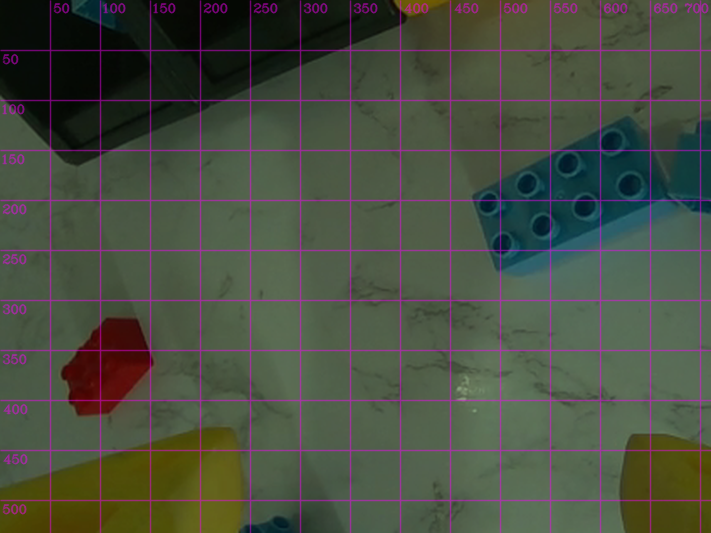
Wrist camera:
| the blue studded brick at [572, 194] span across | 34 mm |
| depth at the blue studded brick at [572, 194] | 225 mm |
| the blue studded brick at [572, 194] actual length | 64 mm |
